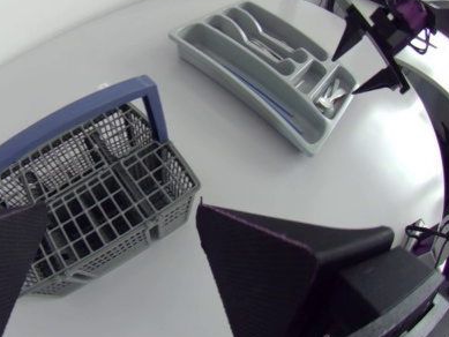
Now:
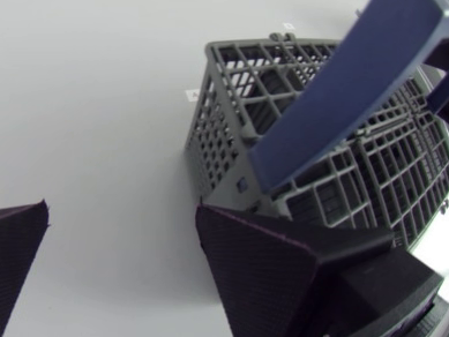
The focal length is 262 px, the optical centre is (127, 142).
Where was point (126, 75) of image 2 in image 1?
out of view
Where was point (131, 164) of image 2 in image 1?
hidden
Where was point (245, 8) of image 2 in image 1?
[67, 89]
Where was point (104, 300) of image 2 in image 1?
hidden
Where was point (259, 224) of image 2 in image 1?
on the gripper
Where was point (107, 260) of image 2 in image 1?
hidden
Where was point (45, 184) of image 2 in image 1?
out of view
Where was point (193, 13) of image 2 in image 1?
[29, 114]
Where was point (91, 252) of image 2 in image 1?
out of view
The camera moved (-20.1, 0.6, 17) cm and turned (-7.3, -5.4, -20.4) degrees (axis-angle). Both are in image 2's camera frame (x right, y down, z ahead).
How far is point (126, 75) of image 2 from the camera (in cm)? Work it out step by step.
In image 1: out of view, so can't triangulate
Depth ≈ 27.4 cm
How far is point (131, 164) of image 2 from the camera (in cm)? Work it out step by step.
In image 1: hidden, so can't triangulate
Depth ≈ 22.6 cm
